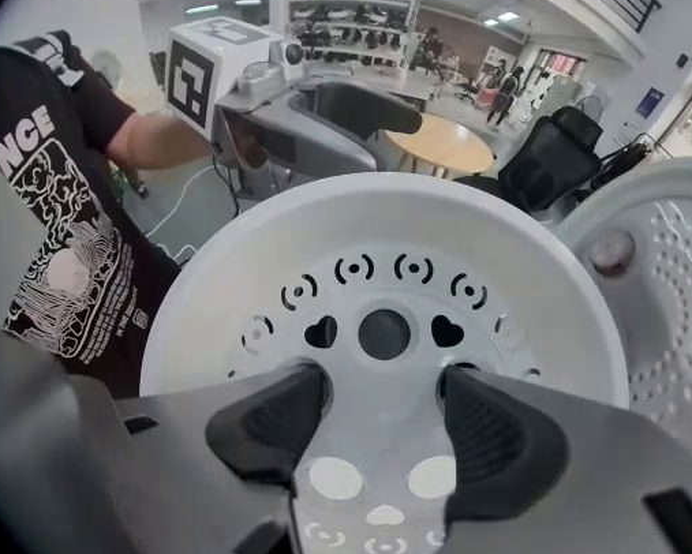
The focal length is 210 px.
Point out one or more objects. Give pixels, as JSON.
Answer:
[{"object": "steamer tray", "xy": [385, 261]}]

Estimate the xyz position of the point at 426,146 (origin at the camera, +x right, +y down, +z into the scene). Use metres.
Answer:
(0.377, -0.642, 0.858)

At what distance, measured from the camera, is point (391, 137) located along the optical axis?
0.883 metres

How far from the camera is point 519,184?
44.09 inches

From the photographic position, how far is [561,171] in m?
0.810

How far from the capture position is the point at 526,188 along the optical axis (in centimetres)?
107.5

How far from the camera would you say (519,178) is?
1.109 meters

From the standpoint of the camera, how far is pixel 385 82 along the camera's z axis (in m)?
1.439

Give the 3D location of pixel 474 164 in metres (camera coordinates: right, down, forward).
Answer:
(0.616, -0.559, 0.817)

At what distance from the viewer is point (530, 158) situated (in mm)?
997

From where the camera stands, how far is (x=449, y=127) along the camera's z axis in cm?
100.3
